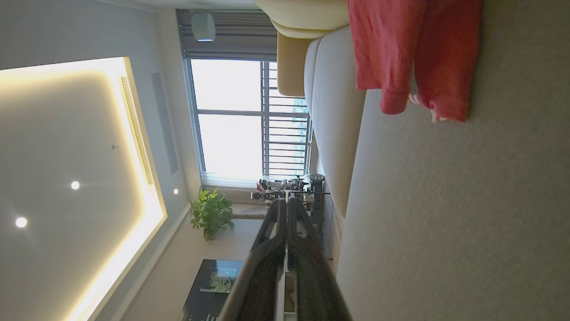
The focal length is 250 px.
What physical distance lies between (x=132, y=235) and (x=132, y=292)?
70.4 centimetres

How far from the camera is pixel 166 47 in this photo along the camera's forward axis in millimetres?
3611

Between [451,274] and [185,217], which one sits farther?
[185,217]

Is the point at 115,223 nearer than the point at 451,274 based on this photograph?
No

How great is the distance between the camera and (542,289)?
0.367 feet

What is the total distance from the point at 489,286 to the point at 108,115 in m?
3.400

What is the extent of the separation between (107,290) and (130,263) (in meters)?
0.371

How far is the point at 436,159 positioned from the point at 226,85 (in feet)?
13.555

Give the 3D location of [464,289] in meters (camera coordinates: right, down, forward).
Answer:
(0.122, 0.088, 0.160)

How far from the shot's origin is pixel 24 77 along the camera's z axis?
1877 mm

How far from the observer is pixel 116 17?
268.3 cm

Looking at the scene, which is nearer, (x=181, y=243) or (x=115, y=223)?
(x=115, y=223)

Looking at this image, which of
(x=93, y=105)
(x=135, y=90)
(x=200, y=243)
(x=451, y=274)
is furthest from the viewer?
(x=200, y=243)

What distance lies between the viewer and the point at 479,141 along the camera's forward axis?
0.155 m

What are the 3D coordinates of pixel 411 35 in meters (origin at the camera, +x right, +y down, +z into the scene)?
(0.082, -0.081, 0.168)

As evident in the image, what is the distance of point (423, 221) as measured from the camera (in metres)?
0.207

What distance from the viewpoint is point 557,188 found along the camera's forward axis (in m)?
0.110

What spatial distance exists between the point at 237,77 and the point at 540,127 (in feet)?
13.548

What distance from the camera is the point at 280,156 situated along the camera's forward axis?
447.2 centimetres

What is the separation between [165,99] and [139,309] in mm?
2869

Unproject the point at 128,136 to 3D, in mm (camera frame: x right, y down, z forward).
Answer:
(-1940, -296, 3085)

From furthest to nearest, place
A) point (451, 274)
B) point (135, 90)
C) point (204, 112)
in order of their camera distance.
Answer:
point (204, 112)
point (135, 90)
point (451, 274)

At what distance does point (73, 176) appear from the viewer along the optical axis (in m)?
2.277
